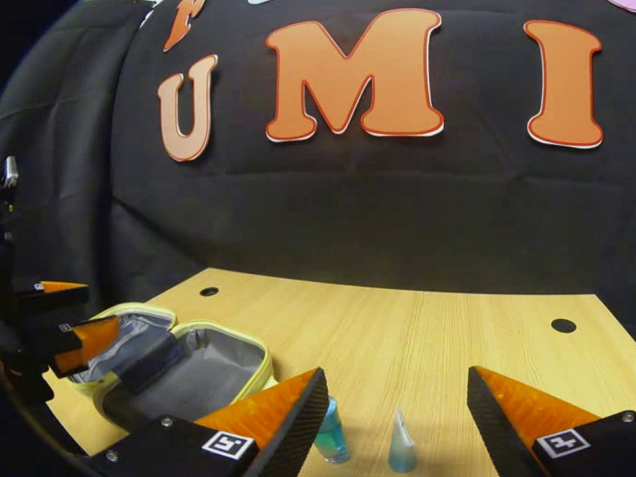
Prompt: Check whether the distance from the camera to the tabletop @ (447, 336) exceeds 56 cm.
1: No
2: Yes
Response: 1

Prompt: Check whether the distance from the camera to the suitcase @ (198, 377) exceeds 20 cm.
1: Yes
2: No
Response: 1

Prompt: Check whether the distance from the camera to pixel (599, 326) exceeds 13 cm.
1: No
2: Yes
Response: 2

